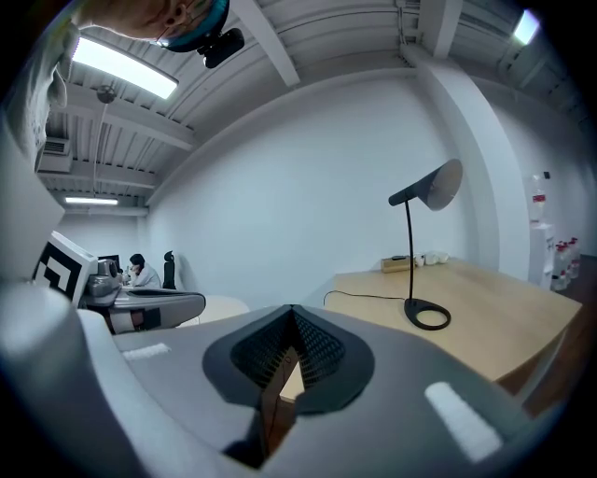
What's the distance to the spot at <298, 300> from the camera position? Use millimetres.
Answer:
1273 millimetres
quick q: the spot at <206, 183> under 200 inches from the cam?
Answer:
Yes
